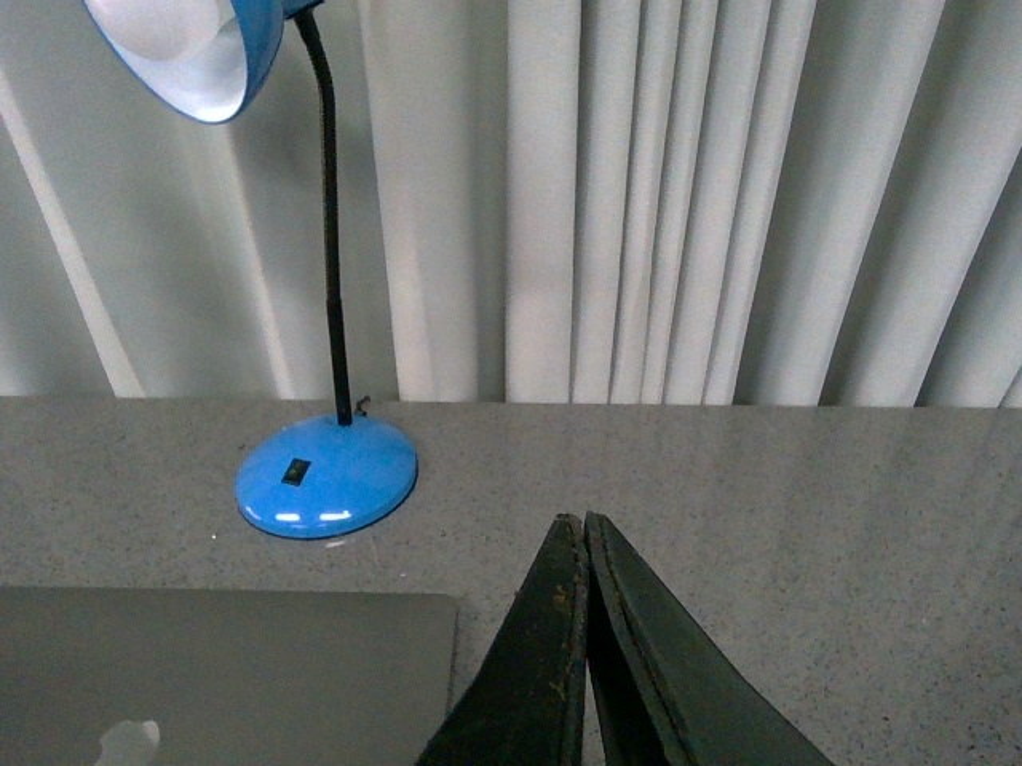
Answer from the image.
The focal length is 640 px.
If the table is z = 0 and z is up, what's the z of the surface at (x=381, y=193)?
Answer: around 197 mm
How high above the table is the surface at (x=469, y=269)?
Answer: around 131 mm
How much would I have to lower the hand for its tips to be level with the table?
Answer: around 252 mm
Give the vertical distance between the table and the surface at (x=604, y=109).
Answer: around 261 mm
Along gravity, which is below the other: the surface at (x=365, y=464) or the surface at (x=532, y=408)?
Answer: the surface at (x=532, y=408)
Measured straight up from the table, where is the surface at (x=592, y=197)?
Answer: around 197 mm
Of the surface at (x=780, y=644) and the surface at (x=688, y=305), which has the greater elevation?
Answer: the surface at (x=688, y=305)
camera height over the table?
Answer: around 323 mm
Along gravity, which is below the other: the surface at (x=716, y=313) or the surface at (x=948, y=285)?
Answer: the surface at (x=716, y=313)
